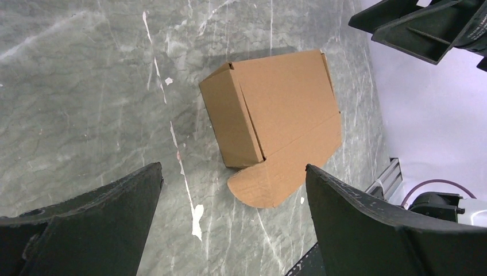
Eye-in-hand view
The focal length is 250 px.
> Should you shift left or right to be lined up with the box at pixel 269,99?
Right
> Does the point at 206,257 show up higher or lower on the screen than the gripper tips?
Lower
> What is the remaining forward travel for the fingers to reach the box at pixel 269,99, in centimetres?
Approx. 10.4cm
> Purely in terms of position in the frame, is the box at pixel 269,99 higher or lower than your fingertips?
Higher
